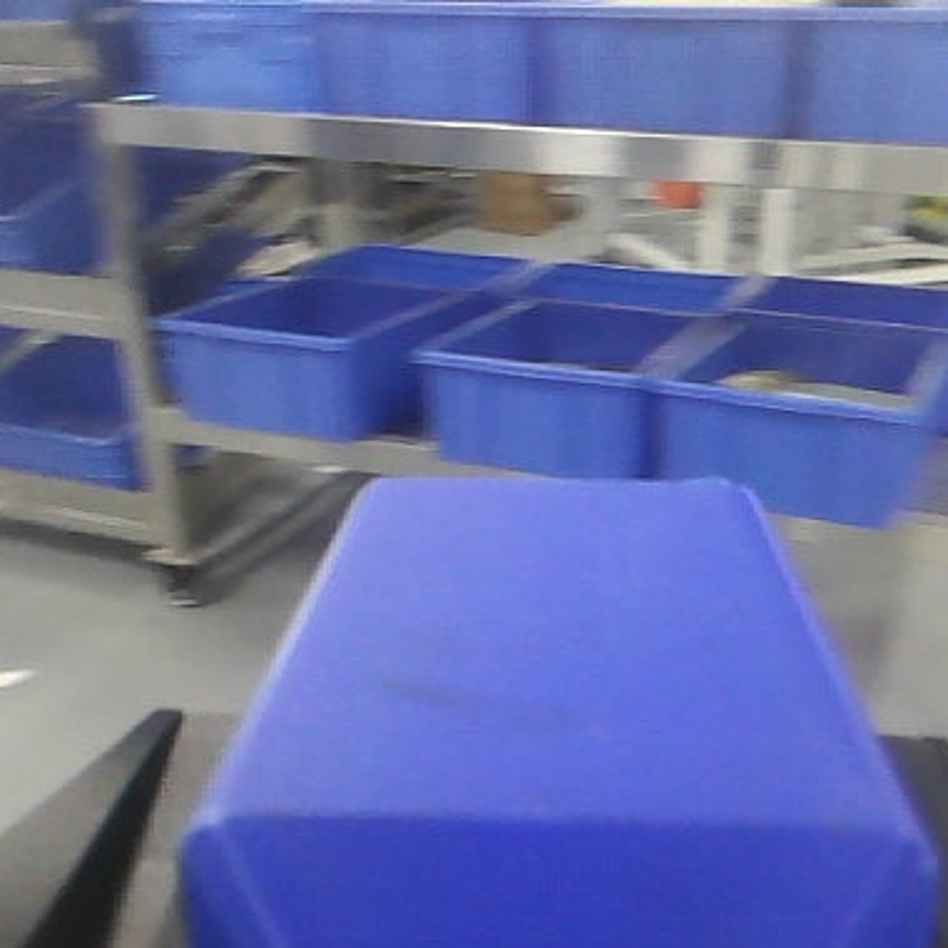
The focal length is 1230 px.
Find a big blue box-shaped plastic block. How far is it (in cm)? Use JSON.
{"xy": [553, 872], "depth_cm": 7.3}
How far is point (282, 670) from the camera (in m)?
0.091
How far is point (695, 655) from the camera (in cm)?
9.2
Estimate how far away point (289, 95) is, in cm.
177.9
